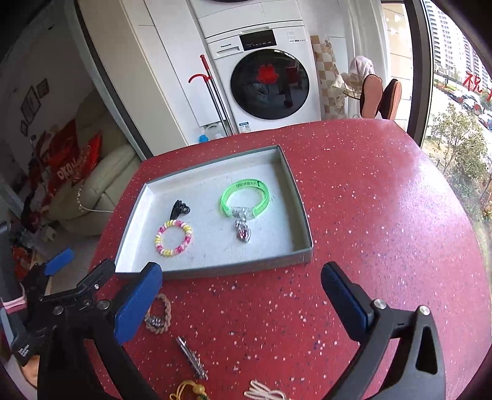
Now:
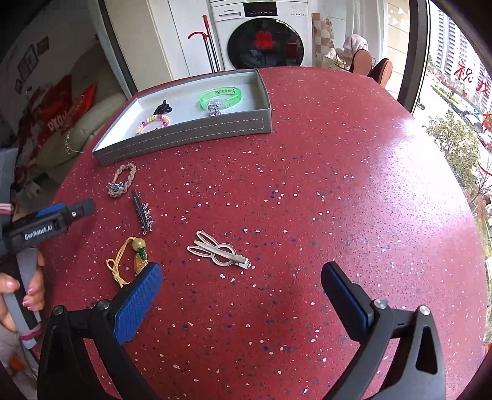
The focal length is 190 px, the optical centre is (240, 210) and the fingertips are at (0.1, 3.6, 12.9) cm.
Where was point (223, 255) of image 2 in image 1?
[274, 398]
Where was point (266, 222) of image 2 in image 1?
[310, 371]
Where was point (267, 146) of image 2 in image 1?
[308, 284]
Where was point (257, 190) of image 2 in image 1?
[301, 343]
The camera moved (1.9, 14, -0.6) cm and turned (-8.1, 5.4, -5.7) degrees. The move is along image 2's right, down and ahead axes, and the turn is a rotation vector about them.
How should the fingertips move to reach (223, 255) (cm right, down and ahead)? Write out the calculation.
Match in image 1: (274, 398)
Lens distortion: too large to triangulate
Depth by eye ≈ 15.1 cm
Right of the camera = (x - centre x) × depth / focal length = (223 - 240) × 15.1 / 190 = -1.4 cm
Down from the camera = (y - centre y) × depth / focal length = (255 - 210) × 15.1 / 190 = 3.6 cm
From the fingertips = (right, down, depth) - fingertips = (-1.4, 3.6, 15.1) - (0.1, 3.6, 12.9) = (-1.5, 0.0, 2.2) cm
Is that point where the fingertips would close? no
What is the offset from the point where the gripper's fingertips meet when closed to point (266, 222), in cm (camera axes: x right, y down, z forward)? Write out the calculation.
Match in image 1: (310, 371)
Lens distortion: too large to triangulate
Depth by eye ≈ 16.5 cm
Right of the camera = (x - centre x) × depth / focal length = (266 - 240) × 16.5 / 190 = 2.3 cm
Down from the camera = (y - centre y) × depth / focal length = (222 - 210) × 16.5 / 190 = 1.0 cm
From the fingertips = (right, down, depth) - fingertips = (2.3, 1.0, 16.5) - (0.1, 3.6, 12.9) = (2.2, -2.6, 3.6) cm
Is that point where the fingertips would close? no
